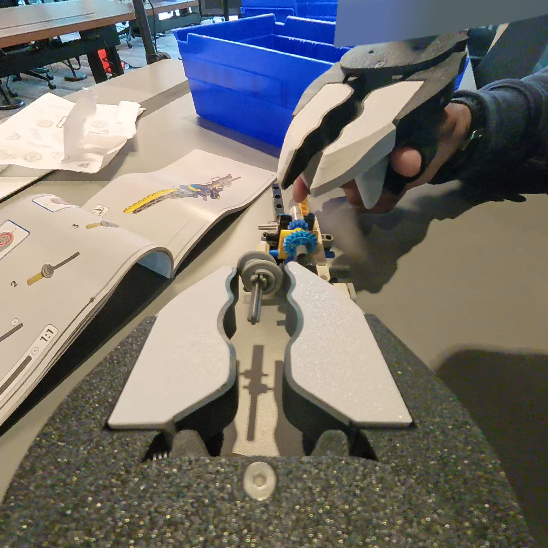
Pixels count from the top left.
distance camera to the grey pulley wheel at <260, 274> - 12.2 centimeters.
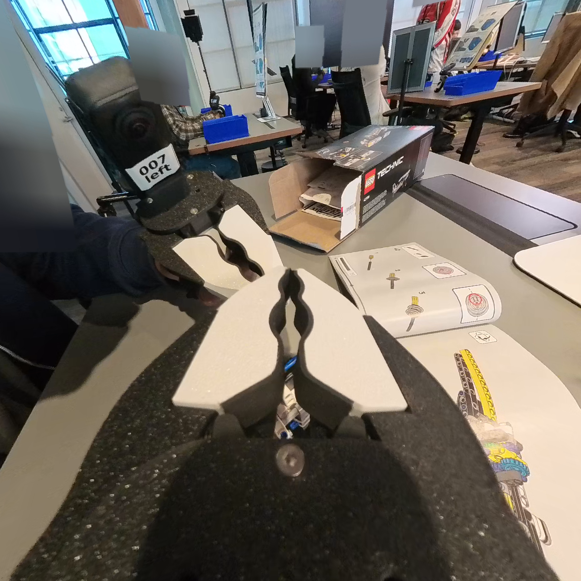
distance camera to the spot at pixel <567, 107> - 246.7 centimeters.
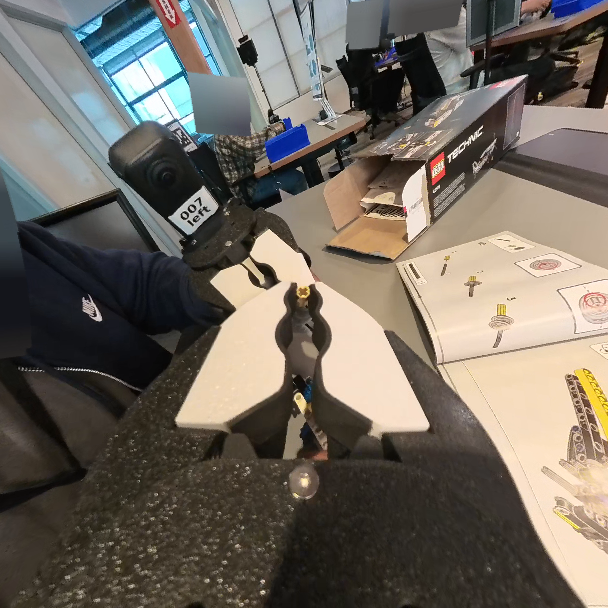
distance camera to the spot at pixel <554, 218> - 28.9 centimeters.
